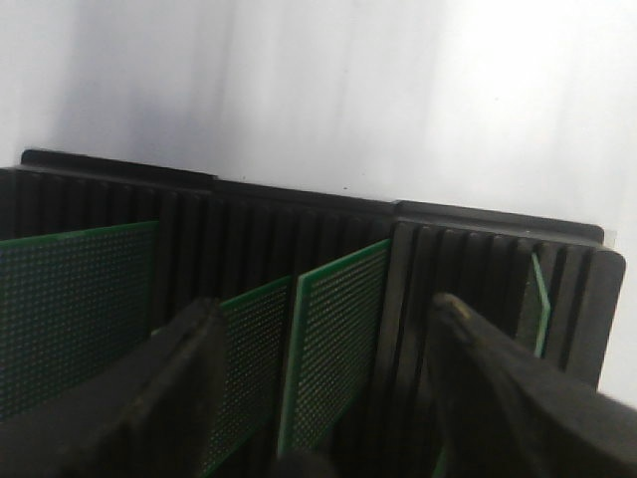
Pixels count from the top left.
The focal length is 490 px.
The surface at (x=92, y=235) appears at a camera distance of 0.17 metres.
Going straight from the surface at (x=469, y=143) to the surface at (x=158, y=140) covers 0.15 metres.
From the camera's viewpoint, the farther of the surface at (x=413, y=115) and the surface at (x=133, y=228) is the surface at (x=413, y=115).
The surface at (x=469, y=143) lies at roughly 0.23 metres from the camera.
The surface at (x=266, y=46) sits 0.23 metres from the camera.
